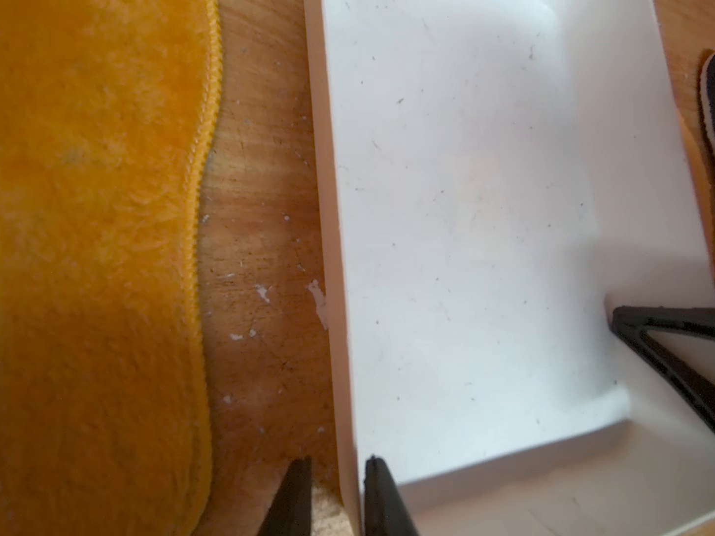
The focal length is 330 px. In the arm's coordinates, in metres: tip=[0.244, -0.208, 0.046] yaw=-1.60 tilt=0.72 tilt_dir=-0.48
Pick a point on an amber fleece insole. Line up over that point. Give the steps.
Amber fleece insole: pixel (85, 83)
Where the gripper would land: (302, 443)
Gap right in the image ≈ -0.077 m
Gap up in the image ≈ 0.114 m
Image right, in the arm's axes = (cos(yaw), sin(yaw)) = (cos(-1.60), sin(-1.60)) = (-0.029, -1.000)
Image up, in the arm's axes = (-sin(yaw), cos(yaw)) = (1.000, -0.029)
Move = gap right * image right + gap up * image up = -0.077 * (-0.029, -1.000) + 0.114 * (1.000, -0.029) = (0.116, 0.074) m
New position = tip + move = (0.244, -0.208) + (0.116, 0.074) = (0.360, -0.134) m
Distance to move = sqrt(0.116^2 + 0.074^2) = 0.138 m
Lined up already (within 0.02 m)? 0.138 >= 0.02, so no
